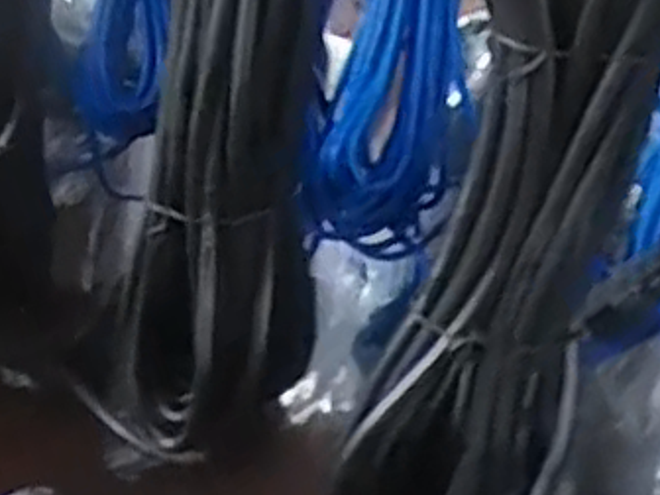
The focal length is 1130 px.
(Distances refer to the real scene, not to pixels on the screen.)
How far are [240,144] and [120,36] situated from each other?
1.401 feet

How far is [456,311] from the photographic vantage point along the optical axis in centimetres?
45.6

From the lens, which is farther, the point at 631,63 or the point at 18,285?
the point at 18,285

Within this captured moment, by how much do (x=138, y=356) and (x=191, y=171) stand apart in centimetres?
10.3

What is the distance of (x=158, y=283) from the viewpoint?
0.513 m

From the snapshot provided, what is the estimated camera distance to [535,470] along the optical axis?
0.476m

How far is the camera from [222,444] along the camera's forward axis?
38.32 inches

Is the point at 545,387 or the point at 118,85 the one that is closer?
the point at 545,387

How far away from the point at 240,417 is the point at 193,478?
0.212ft

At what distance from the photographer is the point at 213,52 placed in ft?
1.472

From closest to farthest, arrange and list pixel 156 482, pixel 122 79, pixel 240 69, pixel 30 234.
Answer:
pixel 240 69 < pixel 30 234 < pixel 122 79 < pixel 156 482

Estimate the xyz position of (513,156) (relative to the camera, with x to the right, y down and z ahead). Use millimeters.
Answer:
(65, -33, 421)

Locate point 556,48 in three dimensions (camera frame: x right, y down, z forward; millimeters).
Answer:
(76, -68, 397)

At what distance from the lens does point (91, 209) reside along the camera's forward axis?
943 millimetres

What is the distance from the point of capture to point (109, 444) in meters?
0.944

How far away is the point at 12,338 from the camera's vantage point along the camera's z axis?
0.993 metres

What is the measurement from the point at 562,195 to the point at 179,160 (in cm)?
15.6

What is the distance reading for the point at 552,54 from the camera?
398 mm

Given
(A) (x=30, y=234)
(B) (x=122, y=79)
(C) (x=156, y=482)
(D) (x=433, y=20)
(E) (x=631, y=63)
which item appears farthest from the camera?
(C) (x=156, y=482)

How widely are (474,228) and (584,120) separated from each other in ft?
0.194

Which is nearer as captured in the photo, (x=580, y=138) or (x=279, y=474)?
(x=580, y=138)

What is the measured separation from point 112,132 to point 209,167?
0.450 m

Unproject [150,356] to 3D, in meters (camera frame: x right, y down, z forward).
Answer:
(-0.084, 0.051, 0.533)
